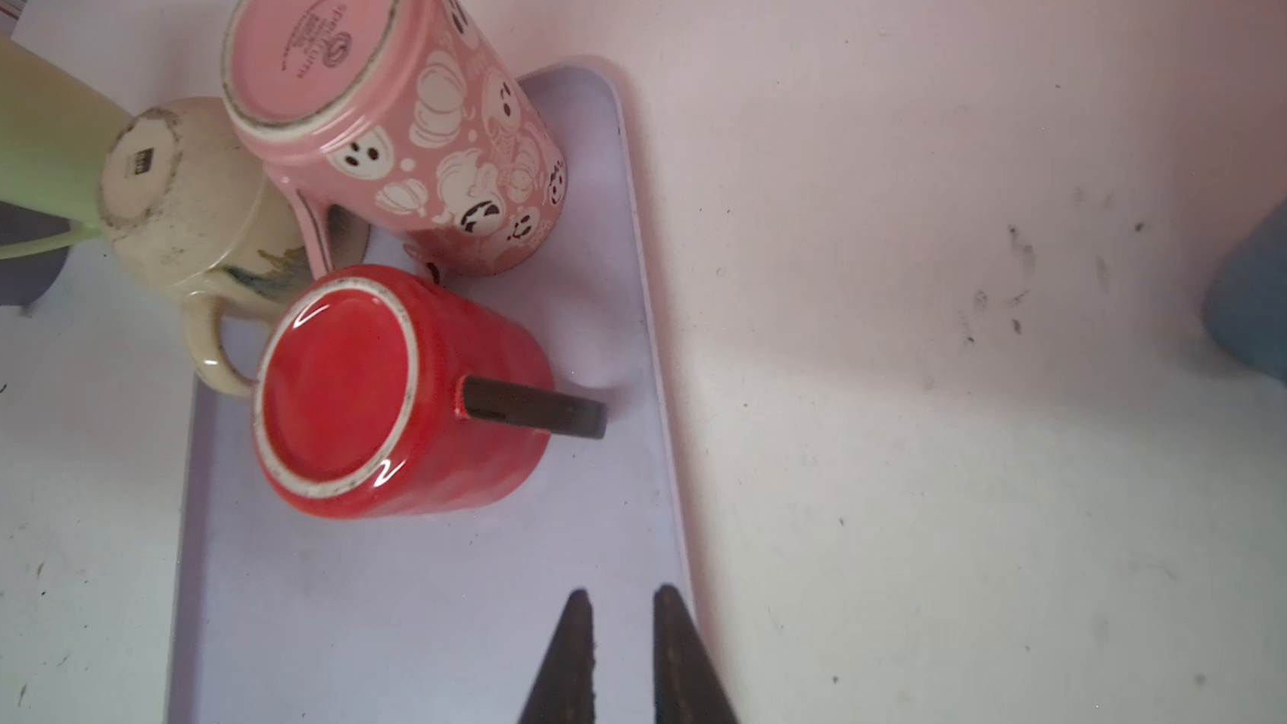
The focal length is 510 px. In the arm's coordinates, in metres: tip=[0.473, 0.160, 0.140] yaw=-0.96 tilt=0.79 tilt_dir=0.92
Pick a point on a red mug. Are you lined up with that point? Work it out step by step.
Red mug: pixel (387, 393)
Where the gripper would land if lowered vertically: (697, 541)
Error right in the picture: about -0.086 m
Error up in the picture: about 0.048 m
Picture right, in the arm's axes = (cos(yaw), sin(yaw)) = (cos(-0.96), sin(-0.96)) = (0.574, -0.819)
Picture up, in the arm's axes = (-sin(yaw), cos(yaw)) = (0.819, 0.574)
Move = error right * picture right + error up * picture up = -0.086 * (0.574, -0.819) + 0.048 * (0.819, 0.574) = (-0.010, 0.098) m
New position = tip + move = (0.473, 0.160) + (-0.010, 0.098) = (0.463, 0.258) m
Distance to move = sqrt((-0.010)^2 + 0.098^2) = 0.099 m
Lined up (within 0.02 m)? 0.099 >= 0.02, so no
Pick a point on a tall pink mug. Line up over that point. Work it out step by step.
Tall pink mug: pixel (395, 101)
Where the gripper would land if lowered vertically: (697, 541)
Error right in the picture: about -0.071 m
Error up in the picture: about 0.128 m
Picture right, in the arm's axes = (cos(yaw), sin(yaw)) = (cos(-0.96), sin(-0.96)) = (0.574, -0.819)
Picture up, in the arm's axes = (-sin(yaw), cos(yaw)) = (0.819, 0.574)
Move = error right * picture right + error up * picture up = -0.071 * (0.574, -0.819) + 0.128 * (0.819, 0.574) = (0.064, 0.132) m
New position = tip + move = (0.473, 0.160) + (0.064, 0.132) = (0.537, 0.292) m
Distance to move = sqrt(0.064^2 + 0.132^2) = 0.147 m
Lined up to begin with (within 0.02 m)? 0.147 >= 0.02, so no
